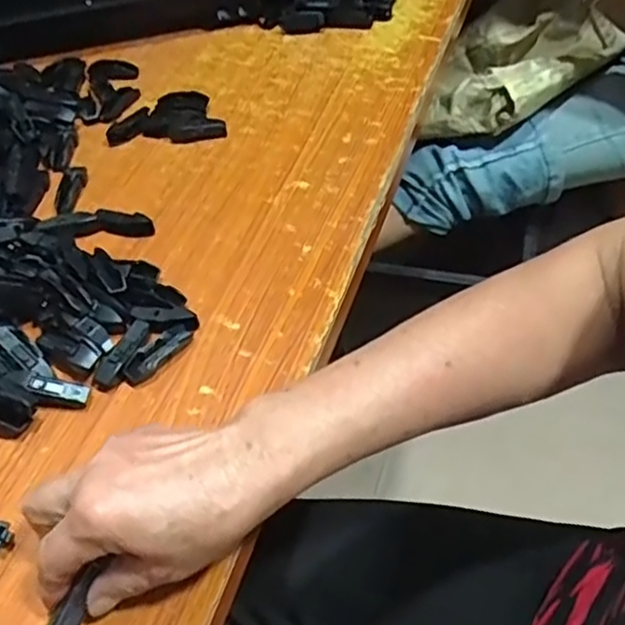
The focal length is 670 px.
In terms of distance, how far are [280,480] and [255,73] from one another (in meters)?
0.500

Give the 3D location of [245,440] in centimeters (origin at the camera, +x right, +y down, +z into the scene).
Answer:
(-3.3, 6.2, 32.8)

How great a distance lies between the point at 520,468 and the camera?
76.7cm

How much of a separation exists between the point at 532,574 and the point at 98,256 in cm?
38.1

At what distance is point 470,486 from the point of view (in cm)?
78.3

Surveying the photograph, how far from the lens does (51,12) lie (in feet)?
2.265

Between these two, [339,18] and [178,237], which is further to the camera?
[339,18]

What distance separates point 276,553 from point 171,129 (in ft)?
1.260

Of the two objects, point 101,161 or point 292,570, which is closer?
point 292,570

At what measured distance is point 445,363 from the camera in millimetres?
341

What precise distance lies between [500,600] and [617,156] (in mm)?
562

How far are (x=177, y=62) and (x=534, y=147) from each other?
42.6 cm

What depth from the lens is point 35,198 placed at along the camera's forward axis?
1.922ft

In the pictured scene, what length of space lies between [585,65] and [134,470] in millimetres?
732

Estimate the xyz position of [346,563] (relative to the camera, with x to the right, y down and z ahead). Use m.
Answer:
(0.024, 0.181, 0.486)

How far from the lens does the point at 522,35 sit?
1009mm

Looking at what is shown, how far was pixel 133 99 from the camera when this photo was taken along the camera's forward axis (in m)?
0.669

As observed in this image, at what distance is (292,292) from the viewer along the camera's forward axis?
503mm

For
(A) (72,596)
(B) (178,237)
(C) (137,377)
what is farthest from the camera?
(B) (178,237)

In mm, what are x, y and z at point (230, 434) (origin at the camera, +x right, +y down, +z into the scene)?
(-41, 61, 334)

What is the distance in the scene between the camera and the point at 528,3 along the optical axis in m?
1.055

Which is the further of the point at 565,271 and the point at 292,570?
the point at 292,570

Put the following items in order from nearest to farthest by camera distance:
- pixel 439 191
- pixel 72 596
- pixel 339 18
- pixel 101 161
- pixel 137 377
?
1. pixel 72 596
2. pixel 137 377
3. pixel 101 161
4. pixel 339 18
5. pixel 439 191
